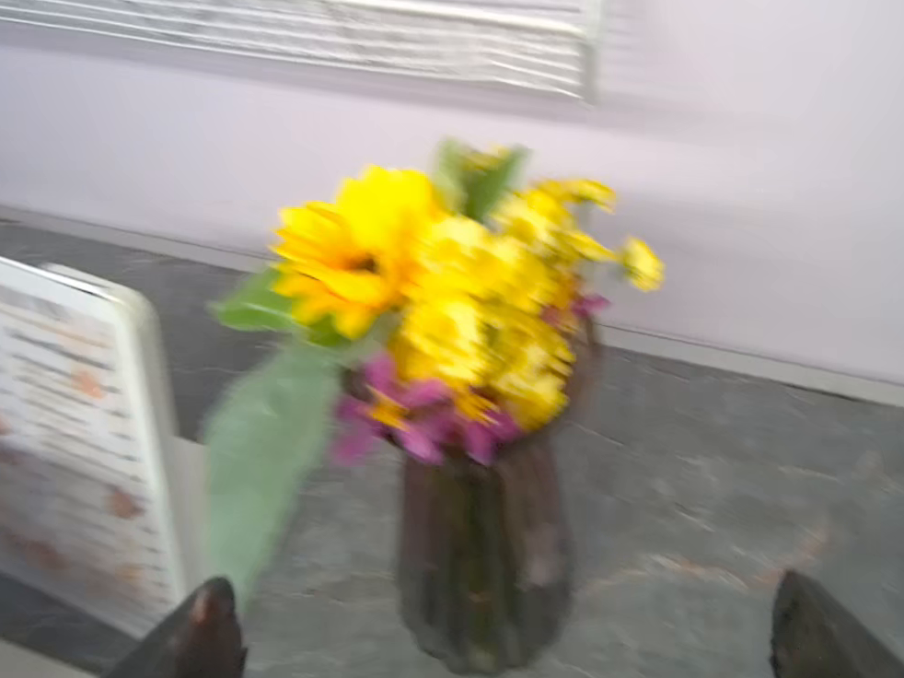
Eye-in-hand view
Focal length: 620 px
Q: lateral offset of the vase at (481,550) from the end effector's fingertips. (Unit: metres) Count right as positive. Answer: -0.011
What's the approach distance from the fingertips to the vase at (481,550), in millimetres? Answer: 133
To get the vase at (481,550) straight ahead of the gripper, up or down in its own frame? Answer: down
